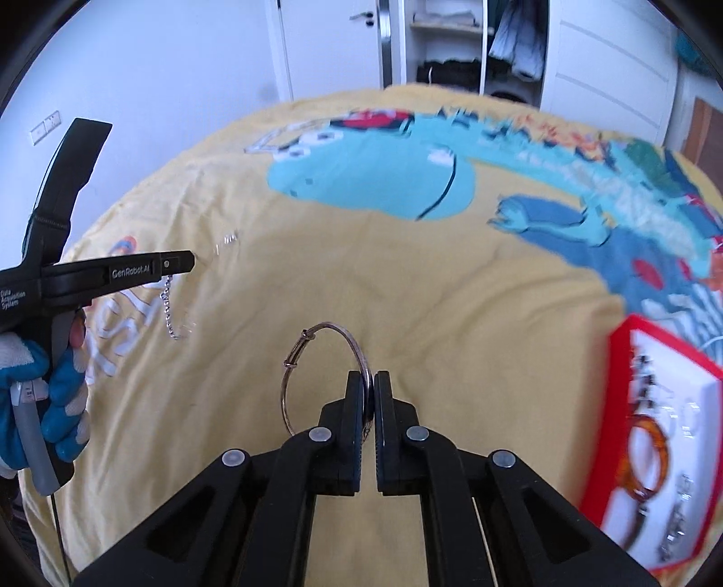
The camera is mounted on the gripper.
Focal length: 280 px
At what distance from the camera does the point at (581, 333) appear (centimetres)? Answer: 18.6 centimetres.
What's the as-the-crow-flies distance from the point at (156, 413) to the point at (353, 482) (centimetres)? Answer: 20.9 centimetres
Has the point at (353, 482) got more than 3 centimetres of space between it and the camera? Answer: yes
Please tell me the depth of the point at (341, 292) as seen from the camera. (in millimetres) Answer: Estimated at 234 millimetres.
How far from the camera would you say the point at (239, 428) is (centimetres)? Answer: Approximately 17.0 centimetres.
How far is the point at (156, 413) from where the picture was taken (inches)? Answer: 6.8 inches or so.
